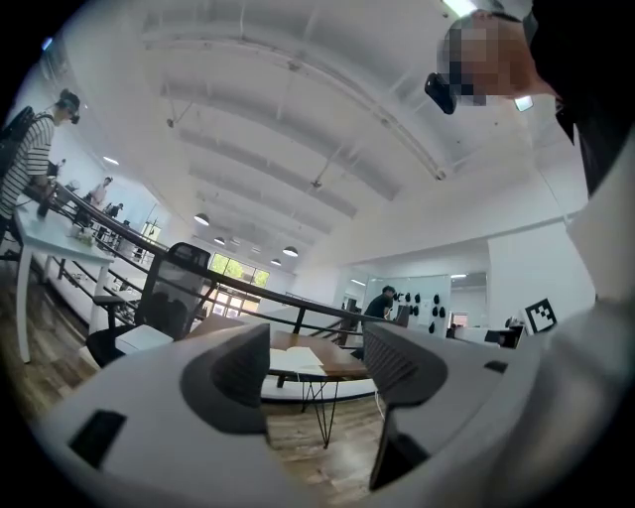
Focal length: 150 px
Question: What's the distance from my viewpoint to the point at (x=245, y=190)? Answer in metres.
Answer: 4.38 m

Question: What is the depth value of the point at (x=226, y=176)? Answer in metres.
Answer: 3.94 m

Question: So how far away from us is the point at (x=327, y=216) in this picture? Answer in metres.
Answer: 4.82 m

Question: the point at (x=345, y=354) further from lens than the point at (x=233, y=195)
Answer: No

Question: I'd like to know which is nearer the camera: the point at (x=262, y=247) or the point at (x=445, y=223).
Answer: The point at (x=445, y=223)

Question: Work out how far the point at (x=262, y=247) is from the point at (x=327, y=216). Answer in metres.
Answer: 3.16 m

